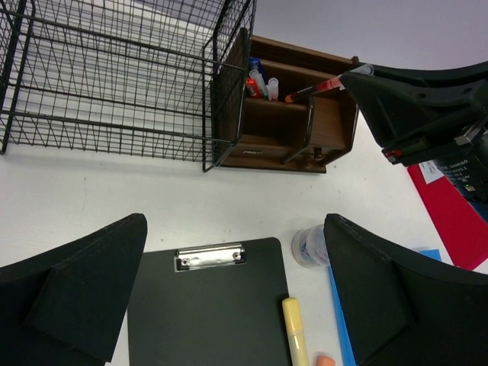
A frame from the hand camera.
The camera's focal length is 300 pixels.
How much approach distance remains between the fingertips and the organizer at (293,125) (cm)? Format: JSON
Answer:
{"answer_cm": 26.2}
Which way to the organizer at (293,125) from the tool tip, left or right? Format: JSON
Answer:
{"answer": "right"}
